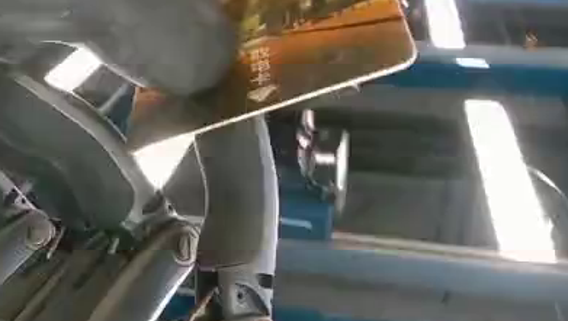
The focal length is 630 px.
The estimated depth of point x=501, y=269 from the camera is 217 cm.
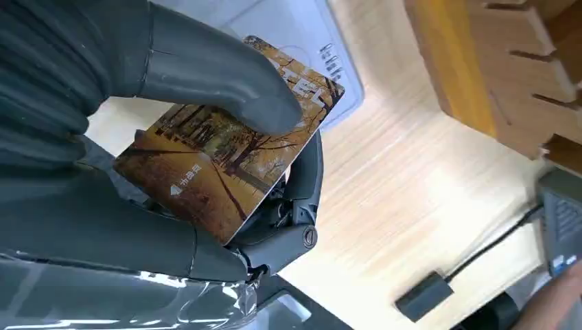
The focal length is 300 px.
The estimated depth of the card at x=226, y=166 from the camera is 11 cm.
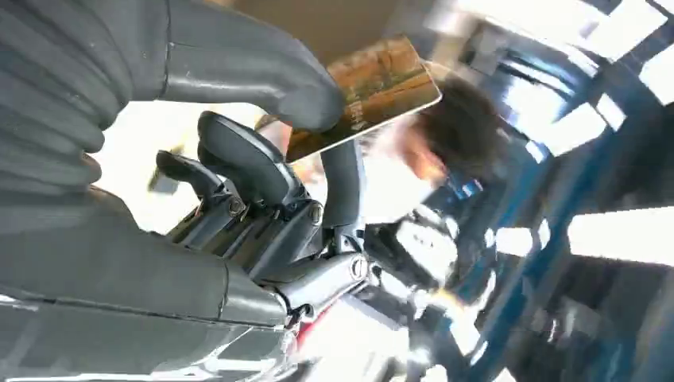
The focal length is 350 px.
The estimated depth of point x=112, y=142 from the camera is 43 cm.
